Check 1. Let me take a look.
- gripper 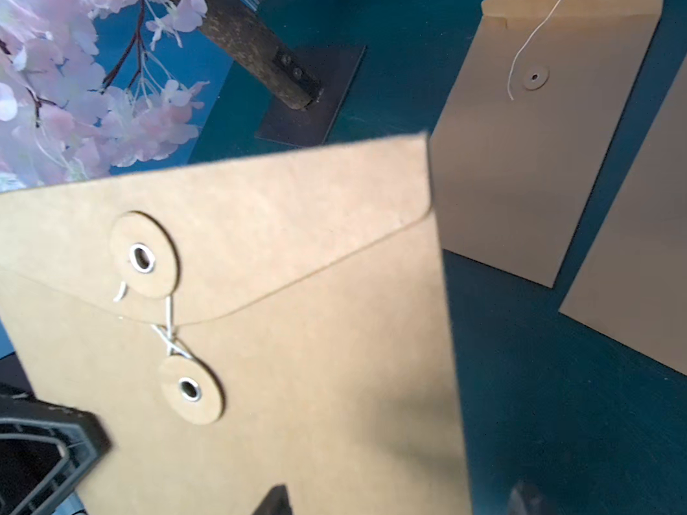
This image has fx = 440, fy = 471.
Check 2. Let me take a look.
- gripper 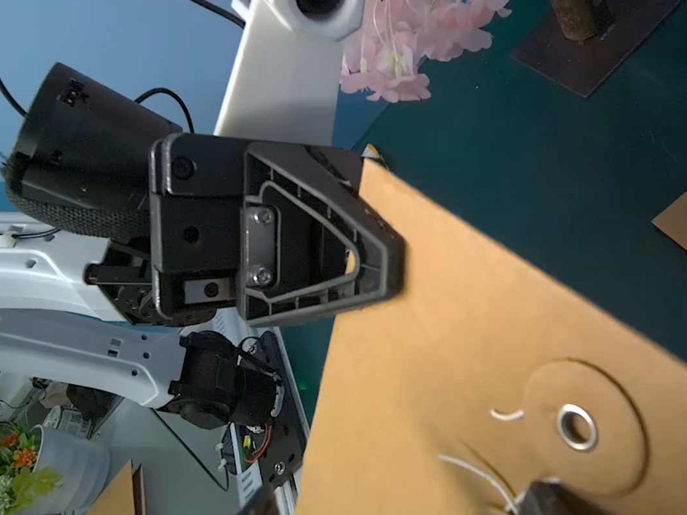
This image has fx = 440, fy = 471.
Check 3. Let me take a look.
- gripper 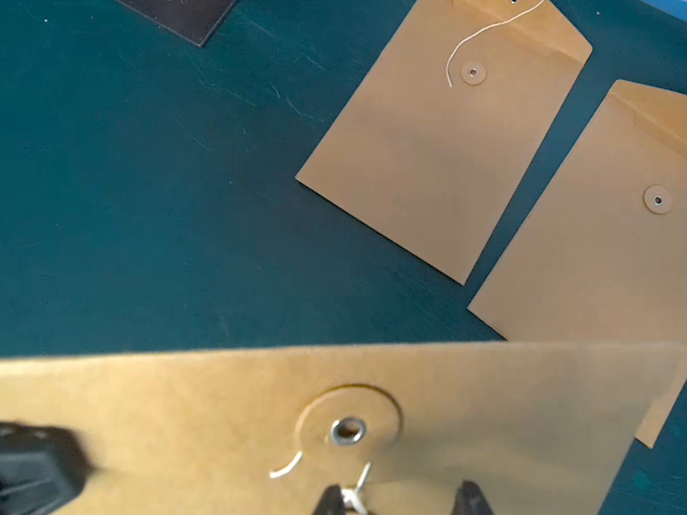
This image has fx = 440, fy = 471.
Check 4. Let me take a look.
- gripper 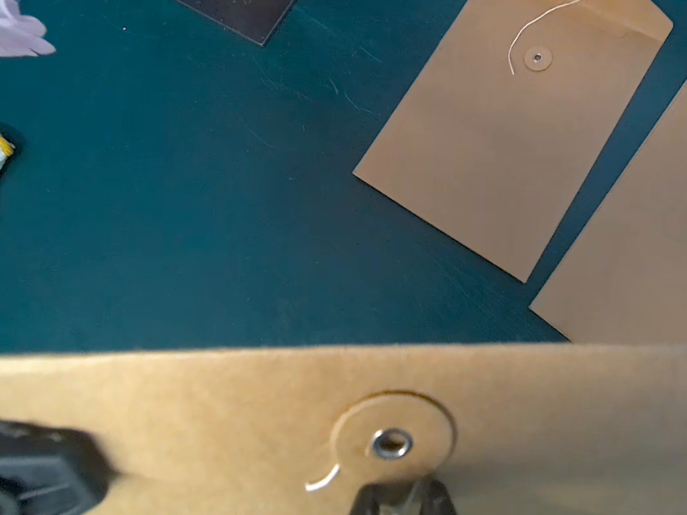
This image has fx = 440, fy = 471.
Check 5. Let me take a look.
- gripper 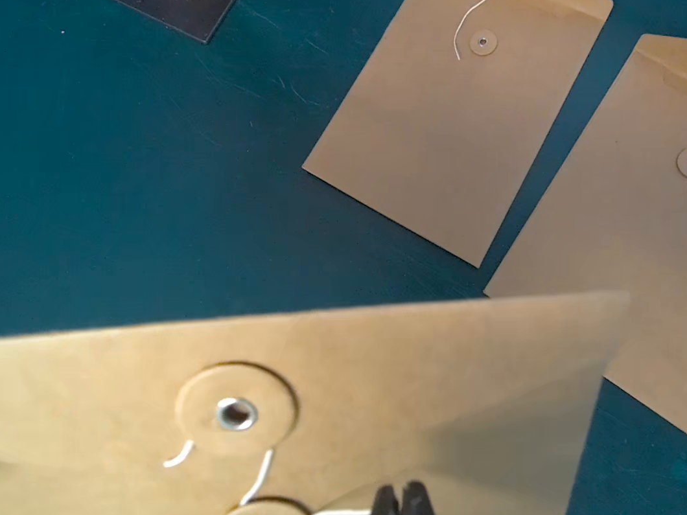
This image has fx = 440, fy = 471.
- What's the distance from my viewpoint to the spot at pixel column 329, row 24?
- ~0.429 m
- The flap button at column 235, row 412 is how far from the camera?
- ~0.093 m
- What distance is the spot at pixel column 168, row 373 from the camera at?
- ~0.092 m
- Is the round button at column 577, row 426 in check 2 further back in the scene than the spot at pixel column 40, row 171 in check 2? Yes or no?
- no
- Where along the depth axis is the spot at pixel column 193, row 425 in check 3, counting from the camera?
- ~0.100 m
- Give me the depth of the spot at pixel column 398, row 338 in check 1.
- ~0.103 m
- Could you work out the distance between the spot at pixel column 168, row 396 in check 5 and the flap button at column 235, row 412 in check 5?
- ~0.014 m
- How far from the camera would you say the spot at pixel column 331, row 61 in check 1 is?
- ~0.609 m
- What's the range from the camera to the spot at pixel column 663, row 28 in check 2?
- ~0.420 m
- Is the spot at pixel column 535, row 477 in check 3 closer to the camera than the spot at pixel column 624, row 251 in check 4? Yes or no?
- yes
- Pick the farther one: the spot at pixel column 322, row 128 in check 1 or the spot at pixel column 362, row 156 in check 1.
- the spot at pixel column 322, row 128 in check 1
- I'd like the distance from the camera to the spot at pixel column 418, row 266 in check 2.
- ~0.125 m
